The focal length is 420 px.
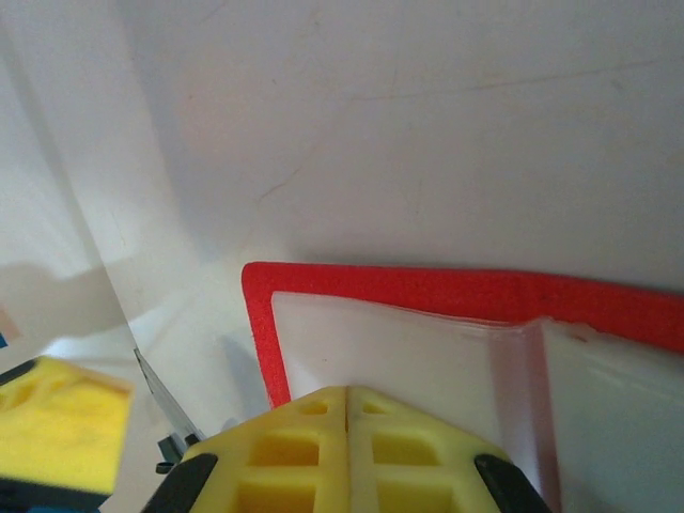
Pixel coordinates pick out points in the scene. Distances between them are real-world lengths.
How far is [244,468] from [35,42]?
0.392 meters

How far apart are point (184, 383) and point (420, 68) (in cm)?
37.4

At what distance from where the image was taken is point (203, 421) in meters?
0.369

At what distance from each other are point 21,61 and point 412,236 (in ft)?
1.701

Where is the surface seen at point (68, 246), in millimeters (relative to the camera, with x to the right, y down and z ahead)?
(-343, -13, 526)

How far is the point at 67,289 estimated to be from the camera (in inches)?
20.98

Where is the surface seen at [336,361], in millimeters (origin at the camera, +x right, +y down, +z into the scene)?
(-1, 26, 104)

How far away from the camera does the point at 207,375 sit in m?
0.276

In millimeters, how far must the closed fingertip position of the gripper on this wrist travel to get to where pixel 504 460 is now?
37

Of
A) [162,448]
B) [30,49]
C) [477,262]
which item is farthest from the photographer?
[162,448]

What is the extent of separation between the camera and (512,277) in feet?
0.207

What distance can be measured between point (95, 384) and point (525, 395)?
0.394 feet

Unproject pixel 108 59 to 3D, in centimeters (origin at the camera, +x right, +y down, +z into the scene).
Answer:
(-10.5, -9.0, 18.9)

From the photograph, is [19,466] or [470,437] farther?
[19,466]

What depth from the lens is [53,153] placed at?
49.8 cm

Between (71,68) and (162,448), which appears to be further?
(162,448)

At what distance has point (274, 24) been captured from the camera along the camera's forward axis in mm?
88

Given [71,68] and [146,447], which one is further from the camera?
[146,447]

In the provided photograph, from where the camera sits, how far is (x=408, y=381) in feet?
0.284

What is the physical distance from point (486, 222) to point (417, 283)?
0.060ft

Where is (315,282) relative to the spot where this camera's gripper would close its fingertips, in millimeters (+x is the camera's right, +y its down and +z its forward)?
(-7, -28, 4)

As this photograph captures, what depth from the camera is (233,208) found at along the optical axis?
140mm

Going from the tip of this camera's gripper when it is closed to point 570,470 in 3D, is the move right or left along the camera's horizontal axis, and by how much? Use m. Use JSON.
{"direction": "right", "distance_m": 0.035}

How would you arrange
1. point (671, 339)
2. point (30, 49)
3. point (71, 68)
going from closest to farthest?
point (671, 339) < point (71, 68) < point (30, 49)

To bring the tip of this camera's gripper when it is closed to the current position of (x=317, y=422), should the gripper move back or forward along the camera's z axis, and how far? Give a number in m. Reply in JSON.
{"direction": "back", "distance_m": 0.020}

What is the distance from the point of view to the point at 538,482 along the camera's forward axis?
0.072 meters
